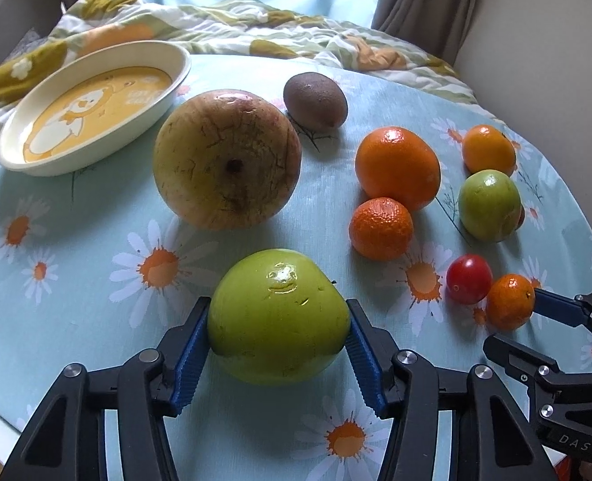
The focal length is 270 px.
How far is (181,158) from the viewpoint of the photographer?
101 millimetres

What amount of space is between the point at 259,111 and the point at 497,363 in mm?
192

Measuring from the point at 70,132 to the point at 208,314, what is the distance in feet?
0.706

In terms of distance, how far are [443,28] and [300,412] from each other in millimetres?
1575

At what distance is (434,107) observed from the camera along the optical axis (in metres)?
0.273

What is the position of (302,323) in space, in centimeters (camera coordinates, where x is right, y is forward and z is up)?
(0.2, 8.5, -2.6)

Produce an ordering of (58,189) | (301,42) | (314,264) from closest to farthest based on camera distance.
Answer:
(314,264) < (58,189) < (301,42)

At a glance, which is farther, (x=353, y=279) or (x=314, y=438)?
(x=353, y=279)

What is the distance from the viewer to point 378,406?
2.61 inches

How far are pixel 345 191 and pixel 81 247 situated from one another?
17.5cm

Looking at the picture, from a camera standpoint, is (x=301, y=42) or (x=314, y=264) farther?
(x=301, y=42)

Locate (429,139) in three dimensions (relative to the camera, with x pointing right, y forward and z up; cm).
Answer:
(13.2, 23.3, 9.7)

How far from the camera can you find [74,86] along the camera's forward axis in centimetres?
19.6

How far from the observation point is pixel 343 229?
16.5cm

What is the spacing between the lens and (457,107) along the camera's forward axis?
0.292 m

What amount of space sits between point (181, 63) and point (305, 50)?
0.646 meters

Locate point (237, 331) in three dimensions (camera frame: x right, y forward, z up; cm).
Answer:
(-1.8, 8.4, -2.9)

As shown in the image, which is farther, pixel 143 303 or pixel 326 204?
pixel 326 204

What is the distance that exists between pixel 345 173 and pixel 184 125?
0.120 m

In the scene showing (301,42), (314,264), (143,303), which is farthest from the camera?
(301,42)

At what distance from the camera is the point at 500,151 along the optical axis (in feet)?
0.599

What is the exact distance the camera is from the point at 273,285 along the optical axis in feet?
0.288

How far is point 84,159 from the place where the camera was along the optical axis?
13.5cm
